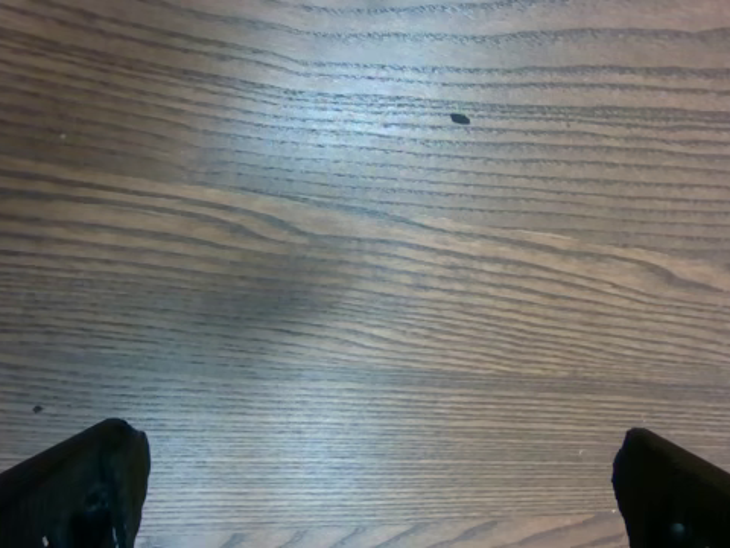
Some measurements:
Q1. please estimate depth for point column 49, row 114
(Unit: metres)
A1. 0.169 metres, roughly.

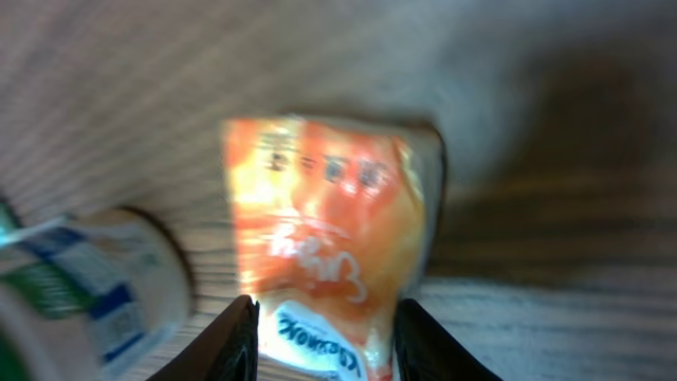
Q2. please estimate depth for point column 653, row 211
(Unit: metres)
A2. 0.076 metres, roughly.

